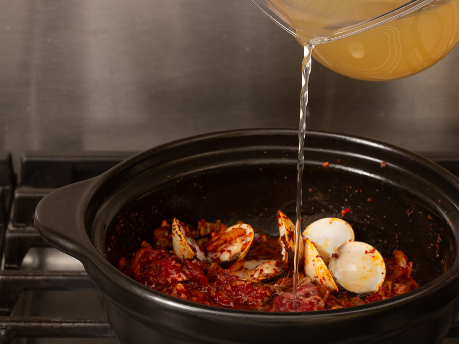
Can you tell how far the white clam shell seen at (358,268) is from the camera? It's 0.586 m away.
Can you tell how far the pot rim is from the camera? It's 0.444 m away.
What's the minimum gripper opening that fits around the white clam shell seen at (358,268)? 0.036 m, roughly.
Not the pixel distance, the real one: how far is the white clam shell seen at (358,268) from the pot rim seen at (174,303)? I'd say 0.173 m.
